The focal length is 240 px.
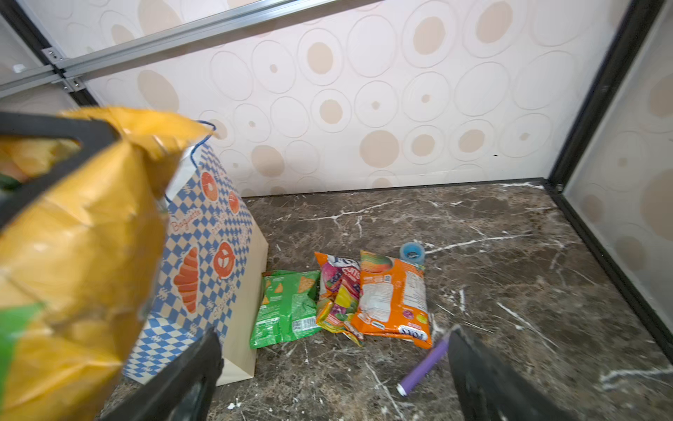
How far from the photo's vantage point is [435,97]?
52.8cm

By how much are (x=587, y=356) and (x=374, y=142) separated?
0.525m

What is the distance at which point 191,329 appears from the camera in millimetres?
283

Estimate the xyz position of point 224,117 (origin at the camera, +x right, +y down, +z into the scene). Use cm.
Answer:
(-30.4, -22.9, 64.1)

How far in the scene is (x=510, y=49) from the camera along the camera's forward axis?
449 mm

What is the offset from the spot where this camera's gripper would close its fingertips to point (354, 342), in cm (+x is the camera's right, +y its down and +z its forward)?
(3.2, 16.1, 30.2)

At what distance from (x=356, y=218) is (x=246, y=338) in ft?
1.123

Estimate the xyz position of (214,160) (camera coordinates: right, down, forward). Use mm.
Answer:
(-209, -76, 405)

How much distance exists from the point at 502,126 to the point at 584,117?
13.8 cm

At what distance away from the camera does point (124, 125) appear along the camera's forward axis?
0.130 metres

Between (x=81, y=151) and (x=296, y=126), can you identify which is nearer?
(x=81, y=151)

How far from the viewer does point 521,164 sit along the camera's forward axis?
0.589 m

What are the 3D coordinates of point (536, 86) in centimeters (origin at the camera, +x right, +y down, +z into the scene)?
(41.0, -23.3, 48.1)

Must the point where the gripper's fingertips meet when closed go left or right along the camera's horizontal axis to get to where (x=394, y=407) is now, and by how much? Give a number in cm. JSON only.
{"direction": "right", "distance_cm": 8.2}

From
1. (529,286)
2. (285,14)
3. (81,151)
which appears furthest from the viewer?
(285,14)

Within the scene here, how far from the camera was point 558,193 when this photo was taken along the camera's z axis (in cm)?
57.8

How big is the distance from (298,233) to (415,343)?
13.90 inches

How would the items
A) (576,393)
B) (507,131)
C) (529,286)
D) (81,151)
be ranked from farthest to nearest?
(507,131)
(529,286)
(576,393)
(81,151)

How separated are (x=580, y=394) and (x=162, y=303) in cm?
51.7

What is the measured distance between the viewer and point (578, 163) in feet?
1.745

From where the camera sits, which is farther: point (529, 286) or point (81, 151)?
point (529, 286)

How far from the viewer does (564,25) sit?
1.363 feet

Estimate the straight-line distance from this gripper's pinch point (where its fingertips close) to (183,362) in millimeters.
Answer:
52

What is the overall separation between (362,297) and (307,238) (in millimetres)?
229

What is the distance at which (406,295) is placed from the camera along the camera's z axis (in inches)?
15.45

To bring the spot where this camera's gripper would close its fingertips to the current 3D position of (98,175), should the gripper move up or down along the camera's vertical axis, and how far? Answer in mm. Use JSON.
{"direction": "up", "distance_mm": 61}

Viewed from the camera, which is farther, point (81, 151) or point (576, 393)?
point (576, 393)
